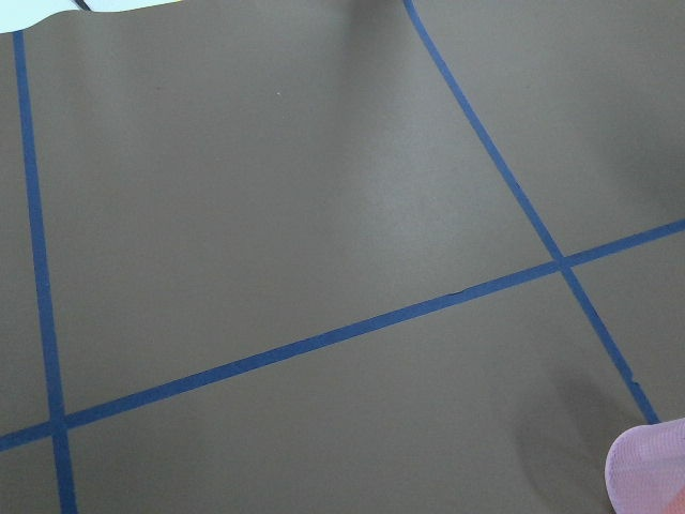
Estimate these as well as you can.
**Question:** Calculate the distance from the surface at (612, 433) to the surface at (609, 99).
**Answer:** Estimated: 29.8 centimeters.

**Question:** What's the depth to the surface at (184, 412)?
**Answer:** Estimated at 34.9 centimeters.

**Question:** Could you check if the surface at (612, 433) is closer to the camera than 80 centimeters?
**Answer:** Yes

